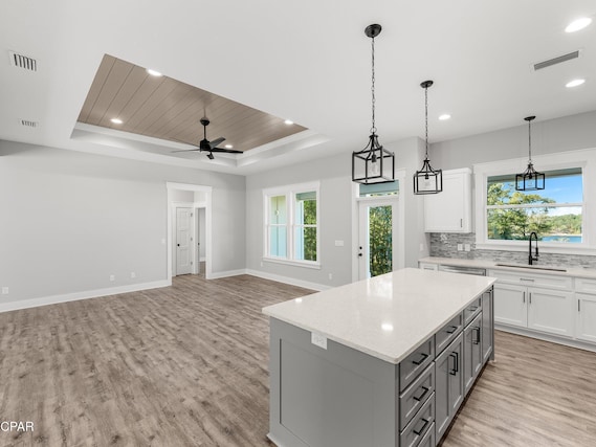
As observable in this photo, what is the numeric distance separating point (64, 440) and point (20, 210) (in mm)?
4697

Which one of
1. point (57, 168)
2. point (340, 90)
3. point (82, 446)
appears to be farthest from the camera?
point (57, 168)

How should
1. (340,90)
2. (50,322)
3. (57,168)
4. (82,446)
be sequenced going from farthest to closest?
(57,168), (50,322), (340,90), (82,446)

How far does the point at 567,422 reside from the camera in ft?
7.11

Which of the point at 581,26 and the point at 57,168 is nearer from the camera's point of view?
the point at 581,26

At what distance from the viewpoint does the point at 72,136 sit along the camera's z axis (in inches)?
190

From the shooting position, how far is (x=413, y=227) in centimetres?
476

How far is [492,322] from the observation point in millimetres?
2970

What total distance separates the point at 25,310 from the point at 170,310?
2.48m

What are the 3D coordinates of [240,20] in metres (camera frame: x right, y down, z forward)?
(-0.41, -1.46, 2.02)

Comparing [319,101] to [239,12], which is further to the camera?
[319,101]

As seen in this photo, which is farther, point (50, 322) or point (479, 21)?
point (50, 322)

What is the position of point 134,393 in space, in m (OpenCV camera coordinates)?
(-1.44, 1.49, 2.47)

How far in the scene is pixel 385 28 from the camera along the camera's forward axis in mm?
2149

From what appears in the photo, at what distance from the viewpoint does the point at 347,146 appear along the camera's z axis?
5.33 m

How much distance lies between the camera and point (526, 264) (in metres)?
4.23

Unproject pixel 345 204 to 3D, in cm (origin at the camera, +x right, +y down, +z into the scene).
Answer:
(96, -39, 578)

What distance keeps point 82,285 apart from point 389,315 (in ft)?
19.8

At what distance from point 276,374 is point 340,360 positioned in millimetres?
580

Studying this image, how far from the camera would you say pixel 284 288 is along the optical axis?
6.42m

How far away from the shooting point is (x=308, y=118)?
13.0 feet

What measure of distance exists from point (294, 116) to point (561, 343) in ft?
14.5

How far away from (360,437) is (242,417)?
44.5 inches
